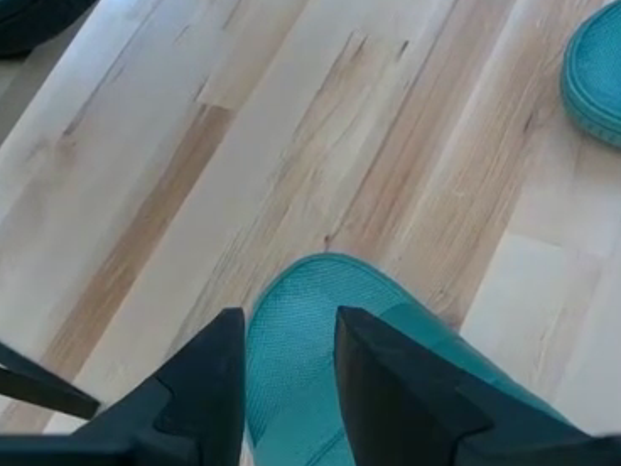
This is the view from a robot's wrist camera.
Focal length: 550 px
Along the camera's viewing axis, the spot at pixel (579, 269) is 26.2 cm out.
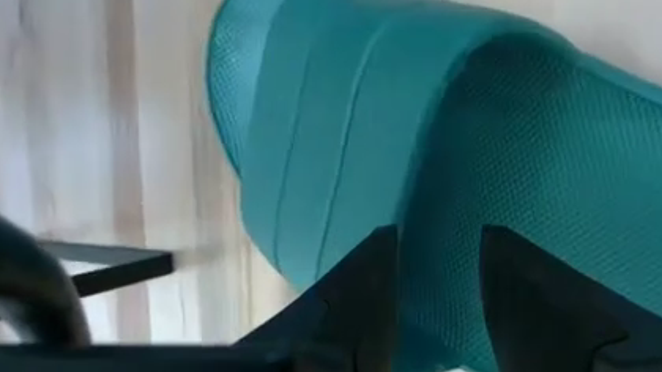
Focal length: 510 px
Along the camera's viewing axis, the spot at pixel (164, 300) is 28.9 cm out.
